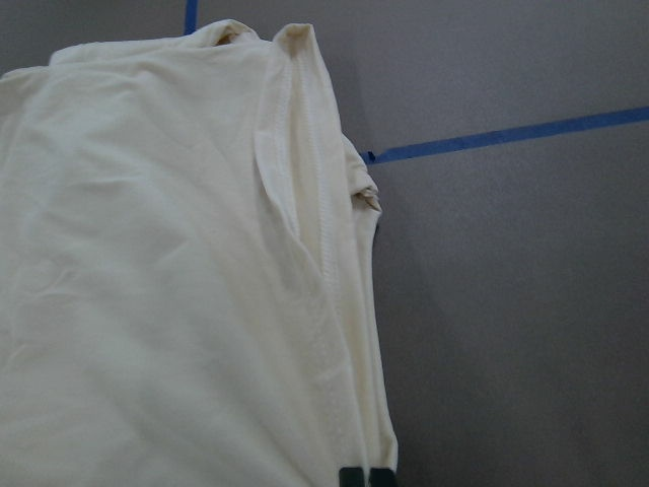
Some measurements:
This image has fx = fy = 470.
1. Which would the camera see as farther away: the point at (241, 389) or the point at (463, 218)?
point at (463, 218)
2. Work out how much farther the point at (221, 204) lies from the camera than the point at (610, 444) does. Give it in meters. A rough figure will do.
0.06
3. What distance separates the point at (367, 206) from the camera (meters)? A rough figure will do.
0.28
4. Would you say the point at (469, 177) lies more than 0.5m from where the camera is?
No
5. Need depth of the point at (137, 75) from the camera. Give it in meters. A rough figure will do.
0.32
